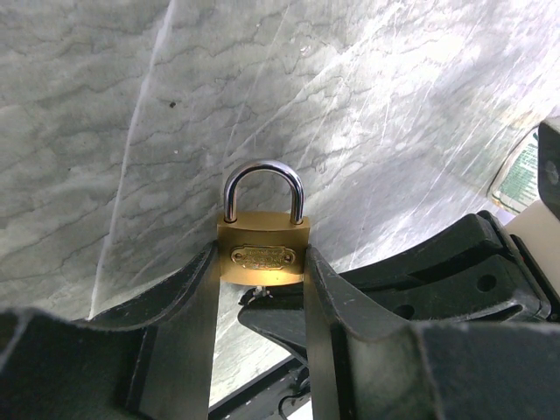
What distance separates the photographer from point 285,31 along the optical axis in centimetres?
11.0

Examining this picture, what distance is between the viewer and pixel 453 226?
0.157 metres

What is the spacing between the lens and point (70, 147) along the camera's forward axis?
92 mm

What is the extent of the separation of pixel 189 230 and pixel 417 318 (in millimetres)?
99

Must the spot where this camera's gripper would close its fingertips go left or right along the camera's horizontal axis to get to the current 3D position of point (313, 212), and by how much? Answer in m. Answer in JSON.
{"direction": "right", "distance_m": 0.024}

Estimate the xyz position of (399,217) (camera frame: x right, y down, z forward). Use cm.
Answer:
(9.2, 0.4, 26.0)

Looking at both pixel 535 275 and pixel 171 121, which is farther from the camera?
pixel 535 275

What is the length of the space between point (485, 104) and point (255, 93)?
19.3 centimetres

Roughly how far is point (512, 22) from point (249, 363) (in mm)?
275

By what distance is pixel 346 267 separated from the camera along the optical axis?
0.839 feet

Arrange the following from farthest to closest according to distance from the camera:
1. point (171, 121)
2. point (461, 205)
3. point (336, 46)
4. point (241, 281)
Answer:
point (461, 205)
point (241, 281)
point (336, 46)
point (171, 121)

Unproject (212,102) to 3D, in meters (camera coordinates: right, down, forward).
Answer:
(-0.021, -0.035, 0.110)

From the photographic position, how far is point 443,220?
33.3cm

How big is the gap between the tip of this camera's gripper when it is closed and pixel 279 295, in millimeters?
32

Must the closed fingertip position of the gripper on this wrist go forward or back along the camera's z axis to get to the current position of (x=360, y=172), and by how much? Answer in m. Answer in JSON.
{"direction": "forward", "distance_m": 0.039}

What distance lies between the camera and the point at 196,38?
9.5cm

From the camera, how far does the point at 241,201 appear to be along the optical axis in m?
0.145

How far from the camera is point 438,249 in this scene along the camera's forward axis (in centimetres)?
15.4

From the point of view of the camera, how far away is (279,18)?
106 millimetres

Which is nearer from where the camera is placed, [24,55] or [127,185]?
[24,55]

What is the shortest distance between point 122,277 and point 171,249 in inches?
0.82

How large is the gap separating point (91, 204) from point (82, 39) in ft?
0.156

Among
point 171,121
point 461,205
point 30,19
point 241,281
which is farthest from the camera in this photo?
point 461,205

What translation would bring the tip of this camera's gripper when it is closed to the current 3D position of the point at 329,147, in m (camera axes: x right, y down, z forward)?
(0.029, -0.048, 0.010)

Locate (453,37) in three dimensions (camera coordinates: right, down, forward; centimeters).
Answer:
(8.6, -8.6, 16.6)

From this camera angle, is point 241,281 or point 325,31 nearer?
point 325,31

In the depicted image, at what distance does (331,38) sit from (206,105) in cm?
5.2
